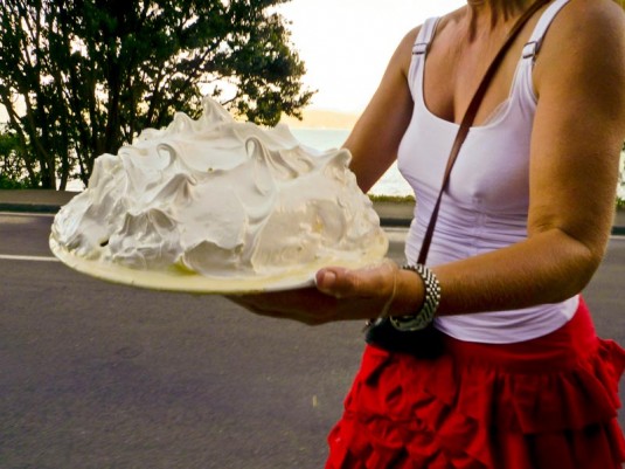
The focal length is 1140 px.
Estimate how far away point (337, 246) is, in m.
1.214
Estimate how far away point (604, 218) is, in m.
1.048
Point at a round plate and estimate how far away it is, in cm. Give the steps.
Position in the image: (203, 281)
Edge pixels: (51, 250), (376, 262)
Size in pixels = sqrt((376 - 51)^2 + (262 - 250)^2) = 325 px
True size: about 31.7 cm
Distance = focal length * true size / size in pixels = 1140 * 31.7 / 325 = 111.2 cm
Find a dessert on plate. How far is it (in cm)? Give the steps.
Position in the image: (219, 211)
Edge pixels: (55, 218), (370, 206)
Size in pixels = sqrt((370 - 55)^2 + (218 - 206)^2) = 315 px
True size: about 33.1 cm
Distance = focal length * true size / size in pixels = 1140 * 33.1 / 315 = 119.8 cm
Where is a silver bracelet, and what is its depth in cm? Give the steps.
Position in the image: (428, 302)
Edge pixels: (410, 331), (431, 271)
Size in pixels = sqrt((431 - 410)^2 + (331 - 271)^2) = 64 px
True size: about 5.8 cm
Distance = focal length * true size / size in pixels = 1140 * 5.8 / 64 = 103.3 cm
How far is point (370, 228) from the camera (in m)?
1.256
